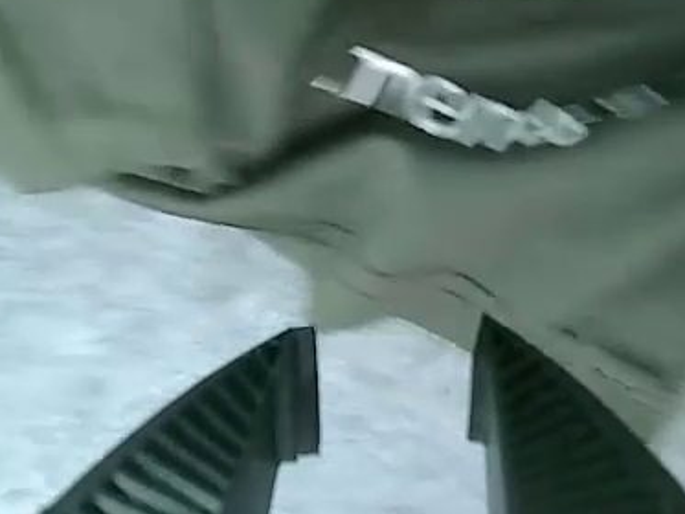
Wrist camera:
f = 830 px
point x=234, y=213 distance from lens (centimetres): 21
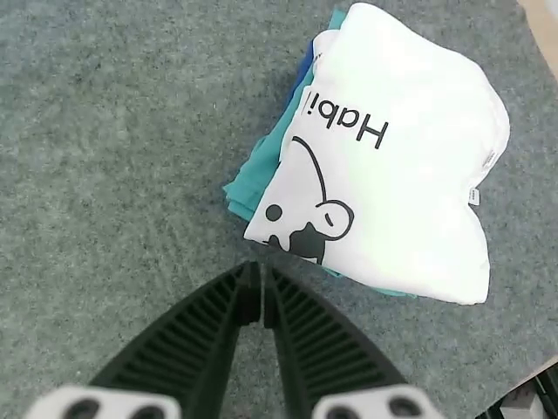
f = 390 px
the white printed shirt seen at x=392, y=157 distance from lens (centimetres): 25
